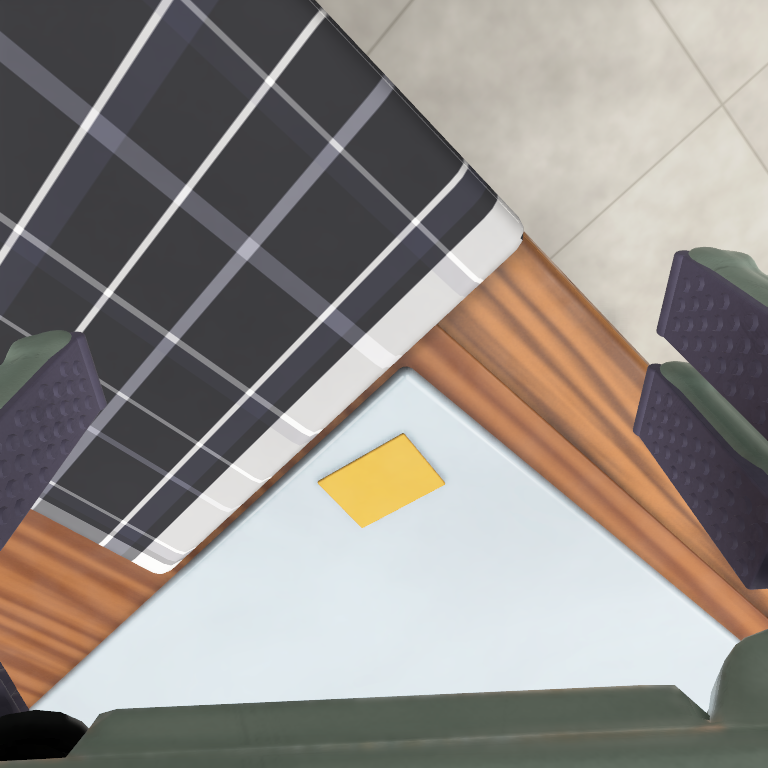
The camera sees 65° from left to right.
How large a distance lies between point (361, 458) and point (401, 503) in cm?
5.5

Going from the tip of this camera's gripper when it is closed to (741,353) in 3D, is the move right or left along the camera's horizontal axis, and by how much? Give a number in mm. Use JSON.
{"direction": "right", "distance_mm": 62}

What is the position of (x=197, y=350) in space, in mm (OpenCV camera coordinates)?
(-119, -21, 382)

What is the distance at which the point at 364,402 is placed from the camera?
431 millimetres

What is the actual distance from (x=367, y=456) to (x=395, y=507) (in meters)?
0.056

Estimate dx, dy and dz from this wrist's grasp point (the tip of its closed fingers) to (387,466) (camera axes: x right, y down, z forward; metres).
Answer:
(0.004, 0.068, 0.321)

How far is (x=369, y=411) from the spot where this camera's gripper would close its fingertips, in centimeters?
29.9

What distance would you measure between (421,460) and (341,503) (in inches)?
2.92

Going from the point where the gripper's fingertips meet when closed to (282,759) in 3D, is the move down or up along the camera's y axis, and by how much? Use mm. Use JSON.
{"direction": "down", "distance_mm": 28}

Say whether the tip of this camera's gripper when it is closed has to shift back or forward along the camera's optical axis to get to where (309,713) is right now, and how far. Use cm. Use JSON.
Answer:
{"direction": "back", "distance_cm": 8.8}

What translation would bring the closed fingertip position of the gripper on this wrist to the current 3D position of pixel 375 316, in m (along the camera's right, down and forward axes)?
(-0.004, -0.036, 0.244)

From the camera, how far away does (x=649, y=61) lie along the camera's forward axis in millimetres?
1000

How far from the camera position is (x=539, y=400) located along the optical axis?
1.460ft

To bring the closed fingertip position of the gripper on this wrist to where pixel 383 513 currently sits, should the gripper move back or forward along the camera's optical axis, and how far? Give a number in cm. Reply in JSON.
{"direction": "forward", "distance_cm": 34.5}

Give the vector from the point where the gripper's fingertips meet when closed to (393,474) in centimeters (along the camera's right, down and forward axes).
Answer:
(0.9, 7.5, 32.5)

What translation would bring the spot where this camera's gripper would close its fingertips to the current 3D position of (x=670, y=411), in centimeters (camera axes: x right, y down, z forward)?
(6.1, 1.2, -0.6)

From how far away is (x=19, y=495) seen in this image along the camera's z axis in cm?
10.2

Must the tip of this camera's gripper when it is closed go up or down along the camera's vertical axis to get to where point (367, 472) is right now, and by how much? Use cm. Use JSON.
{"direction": "down", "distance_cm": 7.3}

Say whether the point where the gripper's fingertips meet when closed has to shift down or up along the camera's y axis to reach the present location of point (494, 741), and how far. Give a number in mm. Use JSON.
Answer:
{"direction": "down", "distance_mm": 28}

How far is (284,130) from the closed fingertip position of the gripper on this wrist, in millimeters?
232
